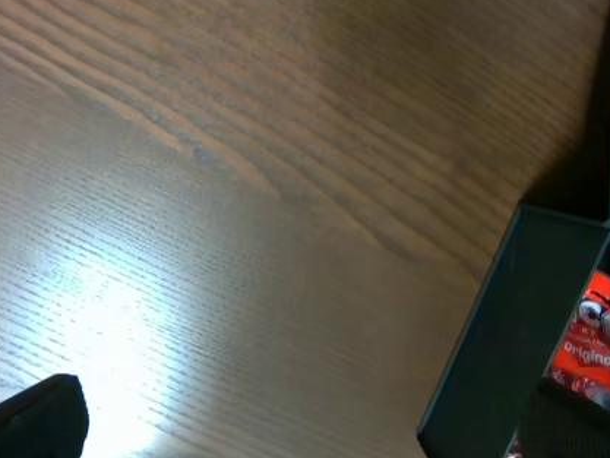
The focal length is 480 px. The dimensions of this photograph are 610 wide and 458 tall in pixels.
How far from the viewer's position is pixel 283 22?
0.912ft

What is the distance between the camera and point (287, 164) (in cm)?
29.4

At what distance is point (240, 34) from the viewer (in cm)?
27.6

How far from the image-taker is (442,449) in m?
0.309

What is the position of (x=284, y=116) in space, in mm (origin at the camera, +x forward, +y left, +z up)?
(288, 12, 68)

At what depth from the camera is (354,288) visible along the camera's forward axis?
0.316 meters

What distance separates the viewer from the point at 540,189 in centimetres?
31.8

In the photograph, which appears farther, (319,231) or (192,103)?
(319,231)

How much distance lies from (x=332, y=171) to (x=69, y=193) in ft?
0.524

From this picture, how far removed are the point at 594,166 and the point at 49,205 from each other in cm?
35.1

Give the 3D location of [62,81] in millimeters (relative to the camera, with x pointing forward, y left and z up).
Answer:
(269, 139, 84)

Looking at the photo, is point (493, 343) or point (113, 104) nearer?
point (113, 104)

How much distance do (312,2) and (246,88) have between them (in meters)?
0.063

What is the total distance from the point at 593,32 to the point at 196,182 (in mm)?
267

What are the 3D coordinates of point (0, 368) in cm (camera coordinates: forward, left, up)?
(29.6, 19.4, -8.8)

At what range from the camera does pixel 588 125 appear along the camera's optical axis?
0.314m

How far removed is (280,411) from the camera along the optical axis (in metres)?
0.326

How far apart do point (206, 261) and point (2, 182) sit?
128 mm

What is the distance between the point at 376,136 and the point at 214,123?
0.100 metres

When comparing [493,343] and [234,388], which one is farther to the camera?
[234,388]

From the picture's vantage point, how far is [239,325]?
1.020 feet
